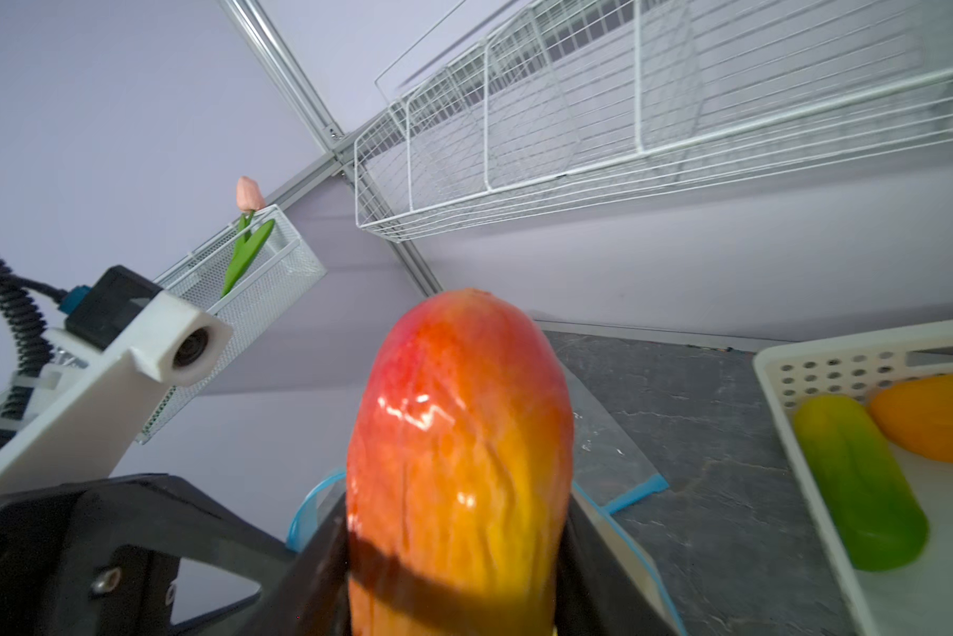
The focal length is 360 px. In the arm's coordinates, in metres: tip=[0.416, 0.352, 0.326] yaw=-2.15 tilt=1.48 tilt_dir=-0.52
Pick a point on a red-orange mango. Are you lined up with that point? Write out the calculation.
Red-orange mango: pixel (462, 430)
Spot straight below the gripper: (451, 513)
Error right in the picture ≈ 0.023 m
Error up in the picture ≈ -0.008 m, after correcting for the viewing angle (in raw pixels, the point is above the landing spot)
Picture right, in the arm's axes = (cos(yaw), sin(yaw)) = (cos(-2.15), sin(-2.15)) = (-0.547, -0.837)
Picture up, in the arm's axes = (-sin(yaw), cos(yaw)) = (0.837, -0.547)
Move = error right × picture right + error up × picture up = 0.023 × (-0.547, -0.837) + (-0.008) × (0.837, -0.547) = (-0.019, -0.015) m
Target = tip + move = (0.416, 0.352) + (-0.019, -0.015) = (0.397, 0.337) m
Length of the move = √((-0.019)² + (-0.015)²) = 0.024 m
Lined up (within 0.02 m)? 0.024 ≥ 0.02, so no
